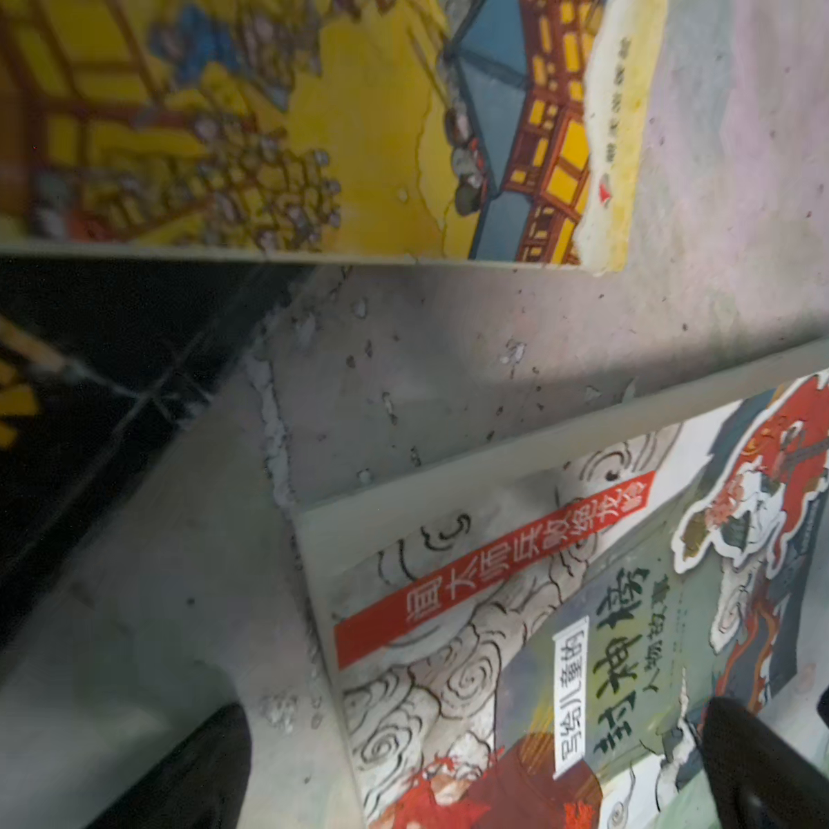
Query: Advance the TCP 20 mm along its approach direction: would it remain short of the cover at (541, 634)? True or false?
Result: true
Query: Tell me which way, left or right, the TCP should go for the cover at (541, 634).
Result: For the cover at (541, 634), it's right.
